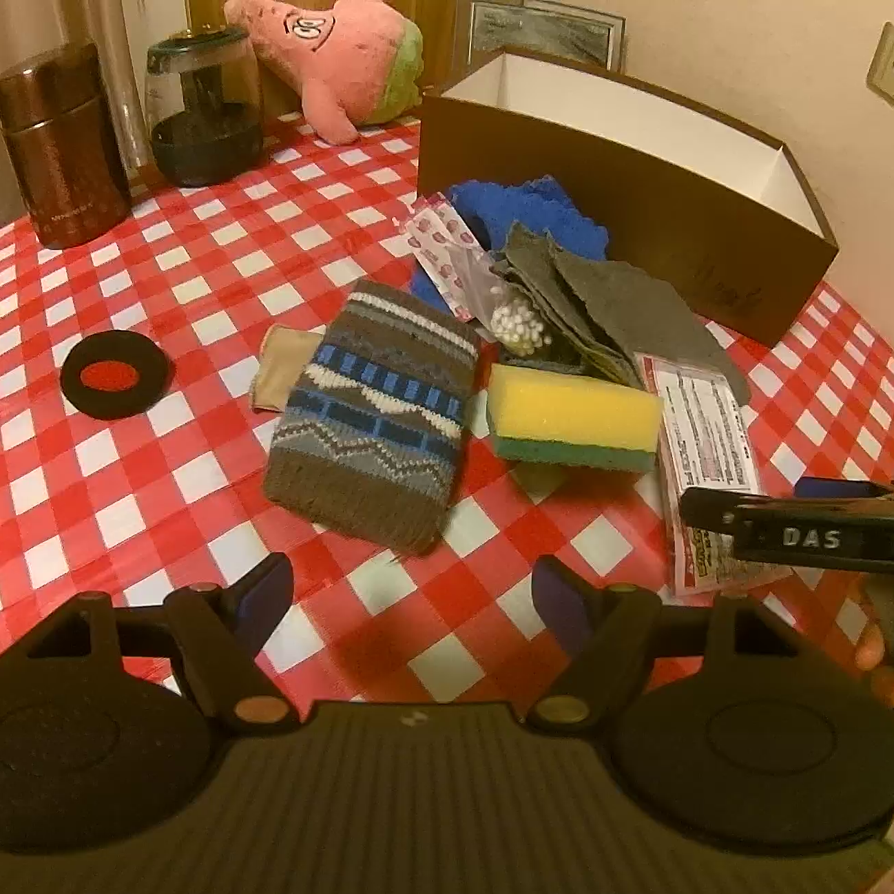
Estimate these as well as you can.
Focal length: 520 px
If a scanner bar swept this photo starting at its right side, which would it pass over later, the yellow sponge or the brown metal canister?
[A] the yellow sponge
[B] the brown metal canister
[B]
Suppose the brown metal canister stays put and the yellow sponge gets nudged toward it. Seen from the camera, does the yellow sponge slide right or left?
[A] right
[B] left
[B]
